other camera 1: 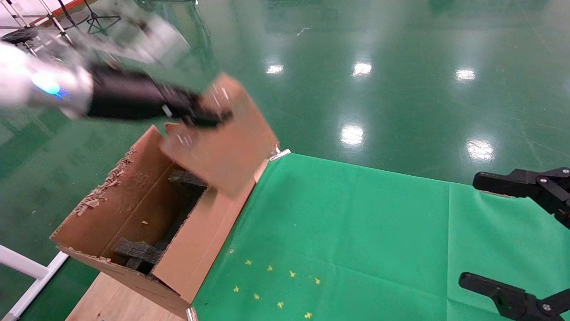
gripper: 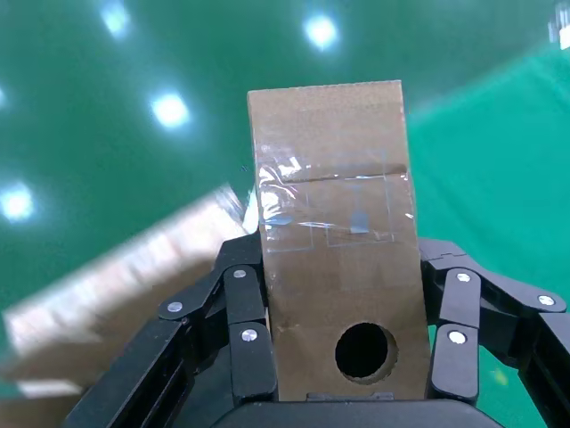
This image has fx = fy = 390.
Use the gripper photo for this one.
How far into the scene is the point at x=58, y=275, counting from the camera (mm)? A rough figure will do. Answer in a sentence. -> The depth is 617 millimetres.
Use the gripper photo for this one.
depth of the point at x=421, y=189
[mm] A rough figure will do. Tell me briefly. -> 578 millimetres.
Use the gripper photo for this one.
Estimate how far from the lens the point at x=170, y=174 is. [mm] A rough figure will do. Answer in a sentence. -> The point at x=170, y=174 sits about 648 millimetres away.
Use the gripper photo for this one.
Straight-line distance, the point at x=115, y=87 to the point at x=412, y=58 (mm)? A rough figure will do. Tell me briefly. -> About 529 millimetres, straight-line.
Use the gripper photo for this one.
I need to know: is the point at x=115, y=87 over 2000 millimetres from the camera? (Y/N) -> N
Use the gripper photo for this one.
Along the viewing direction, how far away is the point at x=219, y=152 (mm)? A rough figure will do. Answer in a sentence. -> Its depth is about 646 millimetres.
